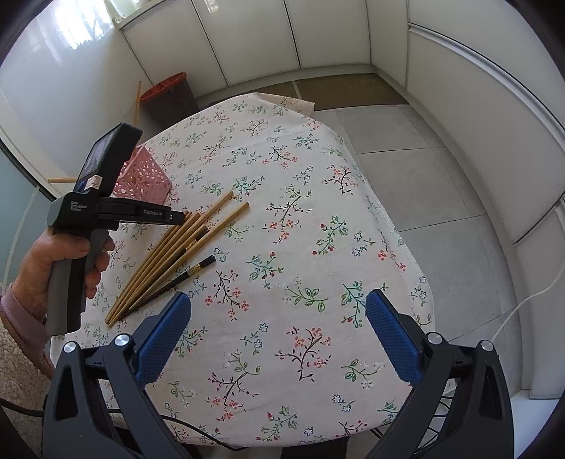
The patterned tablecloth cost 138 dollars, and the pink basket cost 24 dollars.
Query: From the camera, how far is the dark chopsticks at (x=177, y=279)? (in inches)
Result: about 10 inches
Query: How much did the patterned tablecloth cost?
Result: The patterned tablecloth cost 138 dollars.
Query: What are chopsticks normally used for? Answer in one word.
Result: Eating
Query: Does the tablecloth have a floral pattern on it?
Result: Yes, the tablecloth is printed with flowers and leafy sprigs.
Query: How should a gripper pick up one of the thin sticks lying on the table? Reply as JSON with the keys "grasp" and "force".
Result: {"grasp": "close the jaws across the stick near its middle", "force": "gentle"}
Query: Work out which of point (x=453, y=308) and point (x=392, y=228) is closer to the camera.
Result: point (x=392, y=228)
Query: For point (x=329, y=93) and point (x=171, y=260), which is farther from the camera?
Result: point (x=329, y=93)
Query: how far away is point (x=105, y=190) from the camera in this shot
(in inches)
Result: about 6 inches
